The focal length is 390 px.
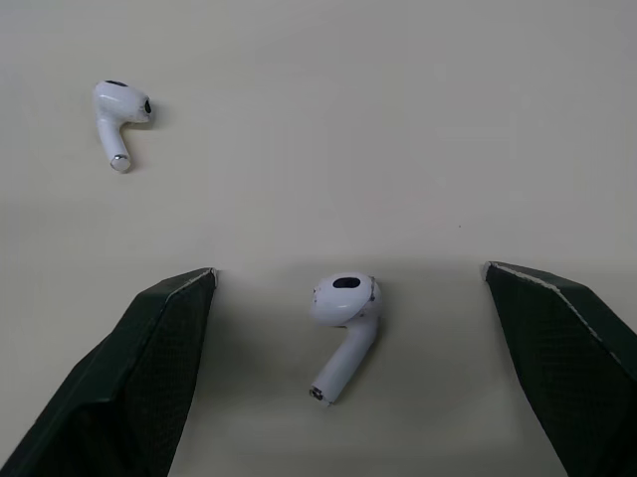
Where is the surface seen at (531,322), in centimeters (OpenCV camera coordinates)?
(4.3, 1.7, 7.8)

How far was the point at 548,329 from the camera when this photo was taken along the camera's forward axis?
7.3 cm

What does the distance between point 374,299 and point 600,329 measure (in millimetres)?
43

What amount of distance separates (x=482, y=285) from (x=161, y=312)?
0.08 m

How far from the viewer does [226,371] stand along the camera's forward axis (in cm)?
9.1

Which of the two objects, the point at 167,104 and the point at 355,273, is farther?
the point at 167,104

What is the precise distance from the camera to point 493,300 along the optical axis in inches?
3.89

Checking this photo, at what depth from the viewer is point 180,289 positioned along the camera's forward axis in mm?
78

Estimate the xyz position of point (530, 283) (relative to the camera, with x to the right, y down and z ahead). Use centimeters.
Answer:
(4.3, 0.9, 7.9)

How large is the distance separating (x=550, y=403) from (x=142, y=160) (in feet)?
0.41

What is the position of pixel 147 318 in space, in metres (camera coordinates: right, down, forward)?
(-0.030, 0.014, 0.067)

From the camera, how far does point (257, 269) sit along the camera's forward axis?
103 millimetres

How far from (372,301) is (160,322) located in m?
0.04

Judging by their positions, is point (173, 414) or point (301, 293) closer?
point (173, 414)

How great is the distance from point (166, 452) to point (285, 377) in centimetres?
3.0

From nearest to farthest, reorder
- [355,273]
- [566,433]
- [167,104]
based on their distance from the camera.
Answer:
[566,433] → [355,273] → [167,104]

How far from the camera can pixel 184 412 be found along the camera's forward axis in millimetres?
76

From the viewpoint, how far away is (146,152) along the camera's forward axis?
0.12 m

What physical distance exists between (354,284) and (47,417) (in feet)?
0.20

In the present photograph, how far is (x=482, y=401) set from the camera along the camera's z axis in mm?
88

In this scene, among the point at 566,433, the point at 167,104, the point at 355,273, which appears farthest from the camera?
the point at 167,104

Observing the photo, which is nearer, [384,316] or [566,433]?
[566,433]

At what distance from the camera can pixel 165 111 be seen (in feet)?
0.43
